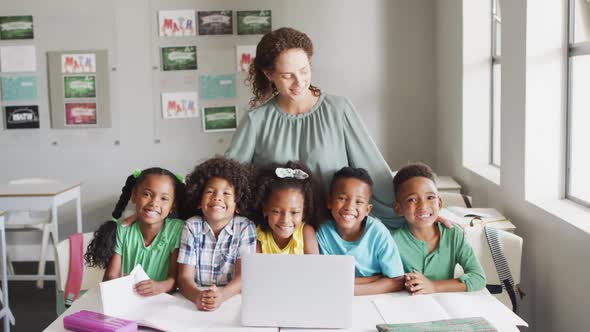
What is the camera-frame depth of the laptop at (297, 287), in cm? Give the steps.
Edge pixels: (241, 290), (353, 293)
True span parallel to the image plane ≈ 28.2 cm
Span in the image = √((353 - 241)² + (293 - 290)²) = 112 px
Focal length ≈ 640 px
Depth = focal length × true span / span in the image = 640 × 28.2 / 112 = 161.1 cm
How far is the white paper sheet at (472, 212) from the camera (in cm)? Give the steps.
Edge pixels: (450, 211), (501, 214)
True span parallel to the image plane ≈ 24.3 cm
Span in the image = √((501 - 450)² + (214 - 211)²) = 51 px
Depth = focal length × true span / span in the image = 640 × 24.3 / 51 = 304.9 cm
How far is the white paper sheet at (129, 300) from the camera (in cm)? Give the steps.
Edge pixels: (100, 298), (174, 298)
True span parallel to the image plane ≈ 20.1 cm
Span in the image = 174 - 100 = 74 px
Depth = focal length × true span / span in the image = 640 × 20.1 / 74 = 173.8 cm
